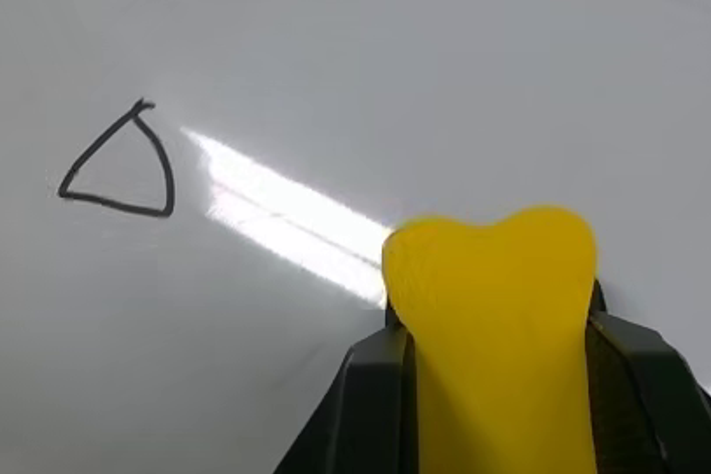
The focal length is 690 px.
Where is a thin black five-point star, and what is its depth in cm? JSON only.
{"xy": [144, 105], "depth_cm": 14.2}
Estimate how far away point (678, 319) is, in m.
0.116
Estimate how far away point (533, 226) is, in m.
0.102
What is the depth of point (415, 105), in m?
0.135
